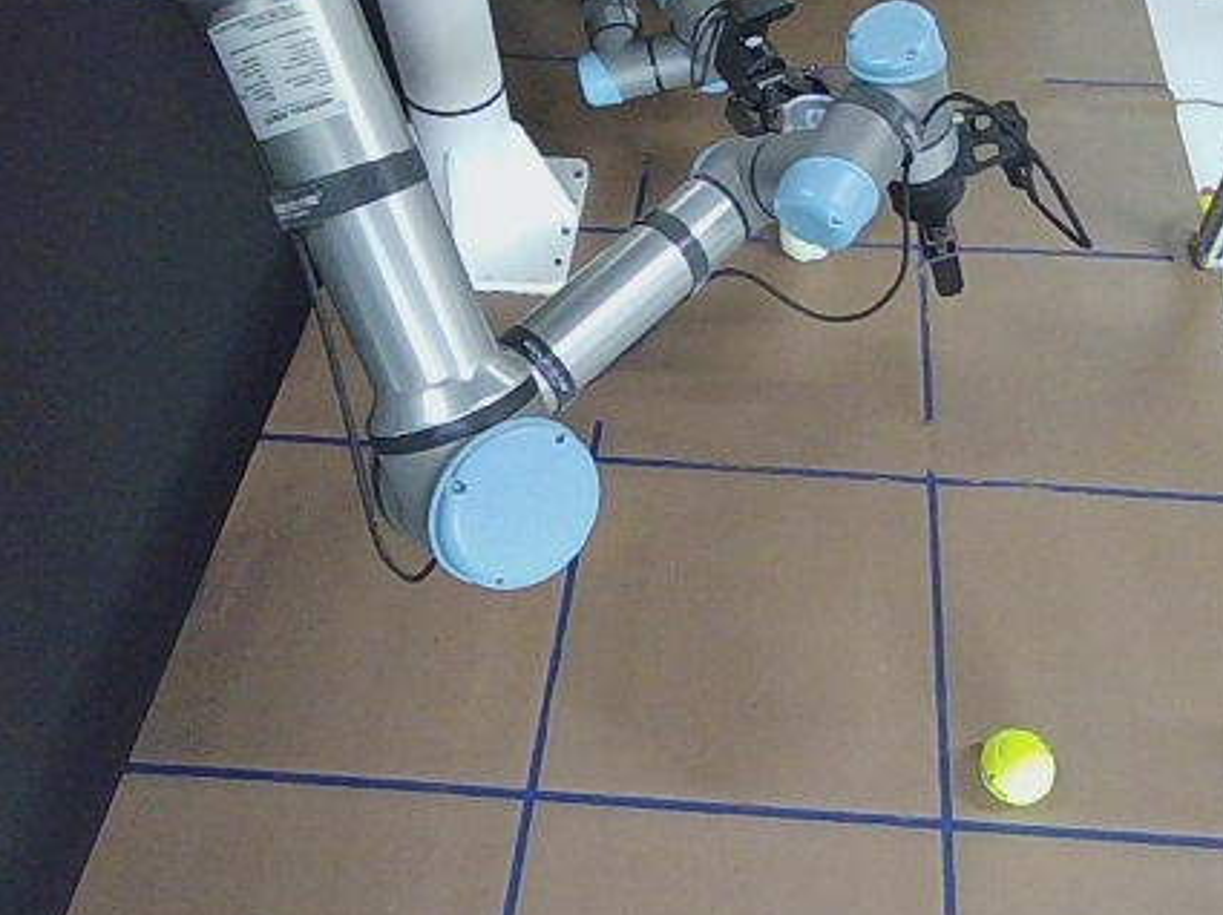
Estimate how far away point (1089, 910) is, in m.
0.959
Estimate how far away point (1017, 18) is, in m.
1.787
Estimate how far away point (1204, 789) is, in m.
1.028
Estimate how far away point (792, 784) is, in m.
1.028
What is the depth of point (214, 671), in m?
1.092
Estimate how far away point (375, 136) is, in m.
0.615
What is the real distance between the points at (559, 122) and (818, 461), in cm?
74.2
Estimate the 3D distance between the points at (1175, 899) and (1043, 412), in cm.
57.4
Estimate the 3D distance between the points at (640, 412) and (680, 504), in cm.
14.8
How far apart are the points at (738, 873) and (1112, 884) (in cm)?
34.3
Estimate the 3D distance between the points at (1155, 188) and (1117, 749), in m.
0.881
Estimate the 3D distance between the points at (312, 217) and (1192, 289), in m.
1.170
